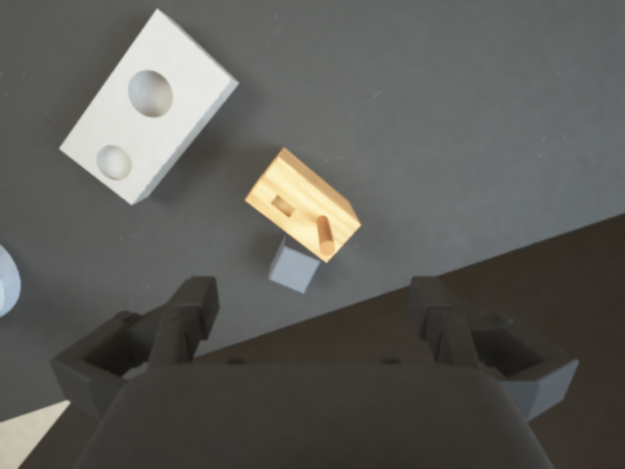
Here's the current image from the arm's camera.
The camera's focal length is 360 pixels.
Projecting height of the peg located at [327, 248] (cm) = 5
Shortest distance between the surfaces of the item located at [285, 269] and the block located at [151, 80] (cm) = 10
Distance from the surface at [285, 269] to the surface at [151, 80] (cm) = 16
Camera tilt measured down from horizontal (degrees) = 71
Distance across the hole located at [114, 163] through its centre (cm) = 2
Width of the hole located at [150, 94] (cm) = 3
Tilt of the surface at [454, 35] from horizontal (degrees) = 0
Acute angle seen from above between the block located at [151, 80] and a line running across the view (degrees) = 47
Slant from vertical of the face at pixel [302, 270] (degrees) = 90
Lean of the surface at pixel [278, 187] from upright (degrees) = 90
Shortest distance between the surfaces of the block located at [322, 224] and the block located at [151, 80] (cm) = 5
